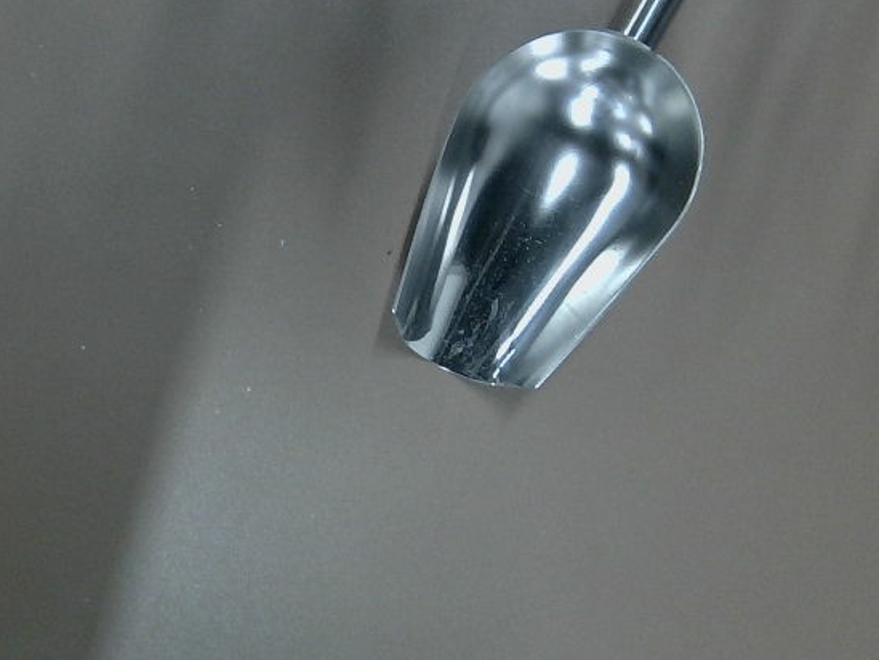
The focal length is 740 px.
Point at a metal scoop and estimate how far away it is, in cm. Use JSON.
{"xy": [567, 172], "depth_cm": 29.4}
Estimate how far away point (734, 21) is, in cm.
32.6
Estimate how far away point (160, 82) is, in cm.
30.5
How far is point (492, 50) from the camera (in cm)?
31.8
